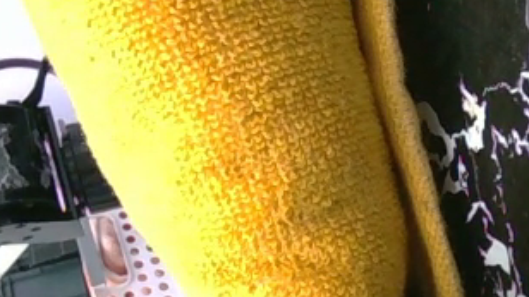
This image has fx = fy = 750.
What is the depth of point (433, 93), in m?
0.126
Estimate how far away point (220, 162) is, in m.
0.106
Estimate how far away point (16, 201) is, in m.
0.432
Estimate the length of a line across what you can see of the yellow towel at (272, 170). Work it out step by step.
True span ≈ 4.7 cm
Edge pixels: (124, 202), (418, 139)
Apparent span = √((418 - 124)² + (202 - 139)²) = 301 px
